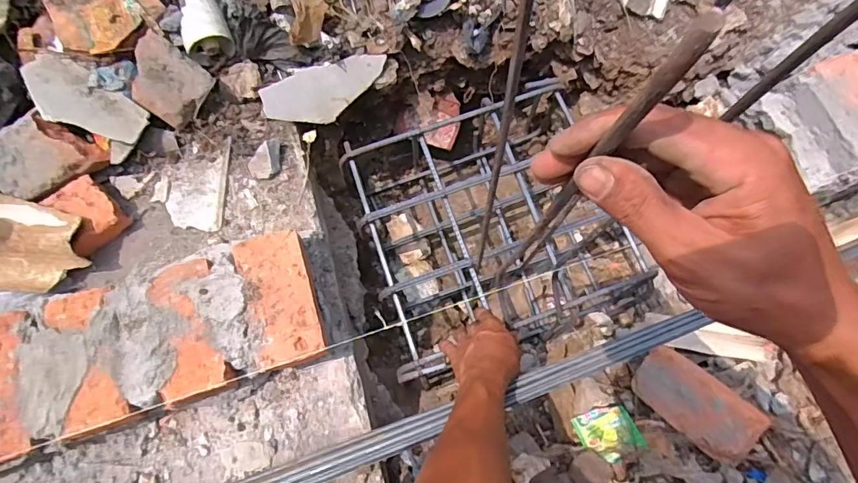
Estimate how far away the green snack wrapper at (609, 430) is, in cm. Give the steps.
Edges: (593, 409), (620, 460)
Actual span ≈ 8.1 cm
Span in pixels = √((620 − 593)² + (460 − 409)²) = 58 px
Focal length ≈ 480 px
Depth = focal length × actual span ÷ span in pixels = 480 × 8.1 ÷ 58 = 67.0 cm
